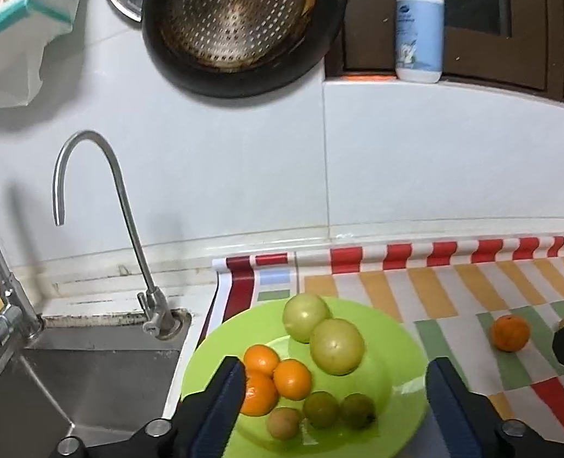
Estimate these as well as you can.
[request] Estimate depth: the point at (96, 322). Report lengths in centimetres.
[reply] 42.5 centimetres
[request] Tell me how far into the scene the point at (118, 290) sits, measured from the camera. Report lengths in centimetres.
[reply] 46.9 centimetres
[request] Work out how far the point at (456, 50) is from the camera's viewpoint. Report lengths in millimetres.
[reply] 389 millimetres
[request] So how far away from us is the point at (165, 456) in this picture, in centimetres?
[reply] 6.4 centimetres
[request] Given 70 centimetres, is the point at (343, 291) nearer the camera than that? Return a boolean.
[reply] True
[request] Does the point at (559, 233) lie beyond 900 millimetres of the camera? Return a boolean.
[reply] False
